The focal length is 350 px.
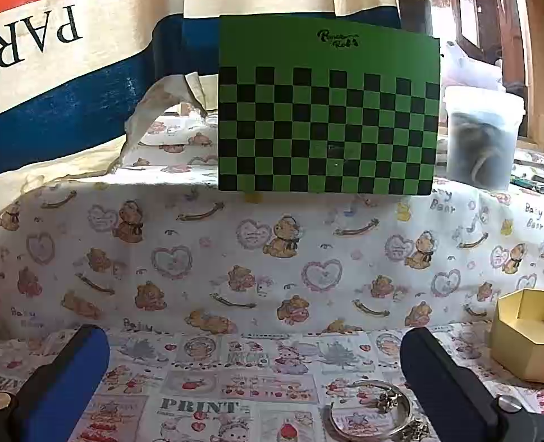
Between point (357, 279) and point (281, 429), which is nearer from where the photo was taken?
point (281, 429)

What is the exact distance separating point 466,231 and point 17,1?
435mm

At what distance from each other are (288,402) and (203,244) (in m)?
0.144

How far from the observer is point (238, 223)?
0.279 meters

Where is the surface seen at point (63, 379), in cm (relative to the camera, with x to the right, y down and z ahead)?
(-5.2, 4.0, 6.9)

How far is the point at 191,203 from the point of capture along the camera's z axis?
0.896ft

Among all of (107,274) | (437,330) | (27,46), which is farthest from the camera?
(437,330)

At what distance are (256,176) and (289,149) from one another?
31mm

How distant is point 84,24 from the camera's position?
0.732 feet

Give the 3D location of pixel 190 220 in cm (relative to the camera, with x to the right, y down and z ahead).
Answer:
(-6.6, -0.1, 27.7)

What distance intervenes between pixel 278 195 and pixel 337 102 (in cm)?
8.7

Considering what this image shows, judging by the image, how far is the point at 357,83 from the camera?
23.2 centimetres

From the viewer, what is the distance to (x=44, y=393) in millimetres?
61

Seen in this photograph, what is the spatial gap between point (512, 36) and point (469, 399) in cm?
102.8

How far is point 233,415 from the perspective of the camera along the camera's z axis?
203mm

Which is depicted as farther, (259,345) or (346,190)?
(259,345)

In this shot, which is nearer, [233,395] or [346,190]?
[233,395]

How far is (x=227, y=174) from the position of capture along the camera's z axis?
0.249 meters

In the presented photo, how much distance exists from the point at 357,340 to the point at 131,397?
0.203m

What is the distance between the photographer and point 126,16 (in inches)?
9.66

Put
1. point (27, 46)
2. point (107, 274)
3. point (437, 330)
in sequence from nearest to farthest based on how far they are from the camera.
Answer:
point (27, 46) < point (107, 274) < point (437, 330)

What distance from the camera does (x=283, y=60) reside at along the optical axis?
224 mm

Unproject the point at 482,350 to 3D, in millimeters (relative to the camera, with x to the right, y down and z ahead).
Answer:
(209, 124, 276)
